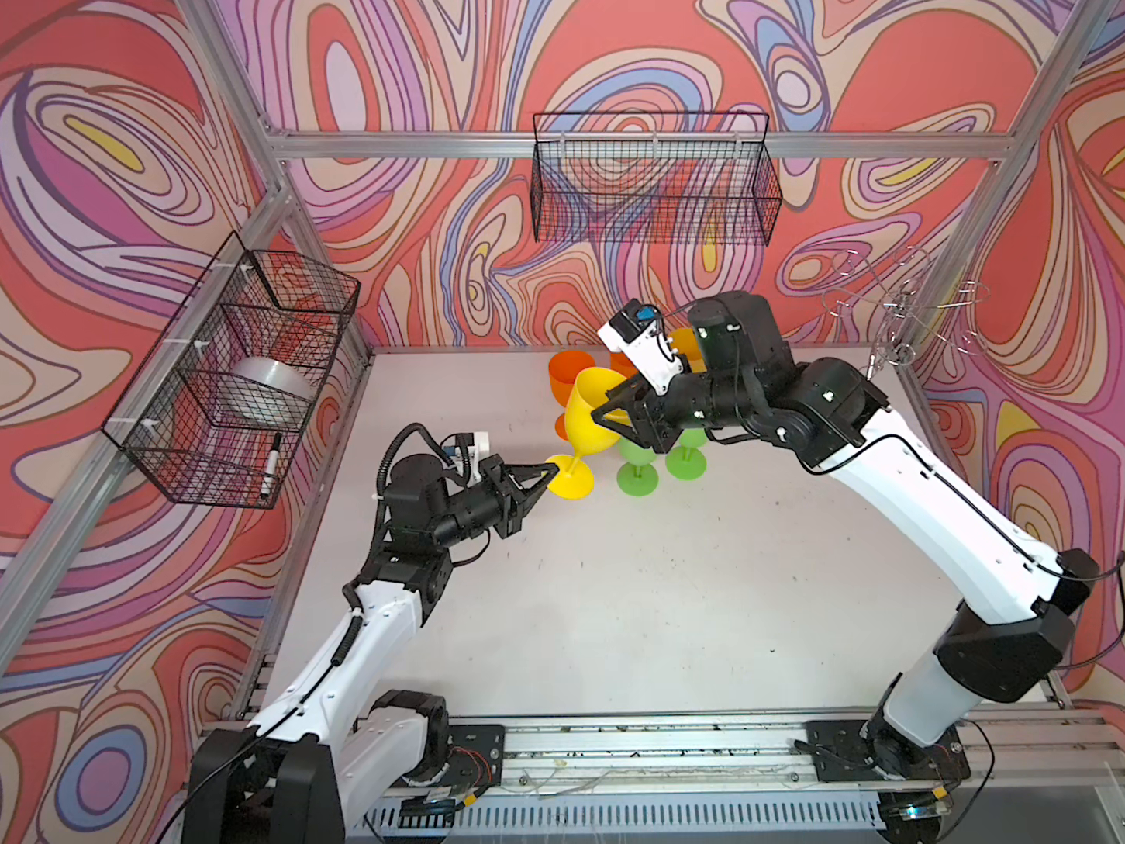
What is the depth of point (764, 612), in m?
0.88
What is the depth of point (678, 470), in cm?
103.7
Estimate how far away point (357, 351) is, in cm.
123.5
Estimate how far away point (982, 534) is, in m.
0.43
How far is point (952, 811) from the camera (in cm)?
69.8
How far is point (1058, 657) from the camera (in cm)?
39.7
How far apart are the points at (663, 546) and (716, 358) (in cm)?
51.7
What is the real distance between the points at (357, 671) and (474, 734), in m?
0.35
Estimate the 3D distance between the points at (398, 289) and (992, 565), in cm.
108.0
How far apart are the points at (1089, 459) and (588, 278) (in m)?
0.87
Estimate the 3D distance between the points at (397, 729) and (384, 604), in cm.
15.5
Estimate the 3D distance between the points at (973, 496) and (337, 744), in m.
0.54
